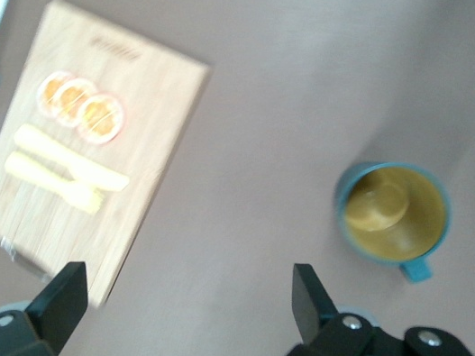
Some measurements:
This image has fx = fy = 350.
the cup at x=395, y=213 distance along gripper axis: 21 cm
the cup at x=395, y=213 lateral side: right
